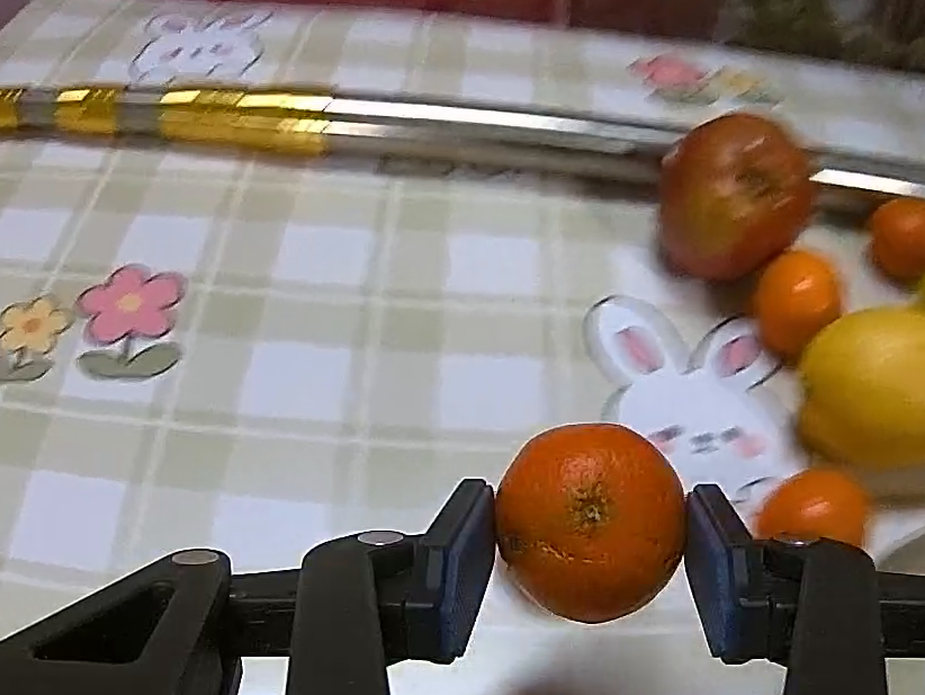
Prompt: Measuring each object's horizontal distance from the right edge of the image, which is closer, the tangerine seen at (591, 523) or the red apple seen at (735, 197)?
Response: the red apple

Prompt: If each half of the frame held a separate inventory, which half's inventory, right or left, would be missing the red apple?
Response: left

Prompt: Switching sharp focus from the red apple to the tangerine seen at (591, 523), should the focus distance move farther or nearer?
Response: nearer

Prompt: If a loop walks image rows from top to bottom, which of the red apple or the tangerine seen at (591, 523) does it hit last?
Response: the tangerine

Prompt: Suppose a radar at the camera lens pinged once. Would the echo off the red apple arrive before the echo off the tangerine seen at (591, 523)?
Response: no

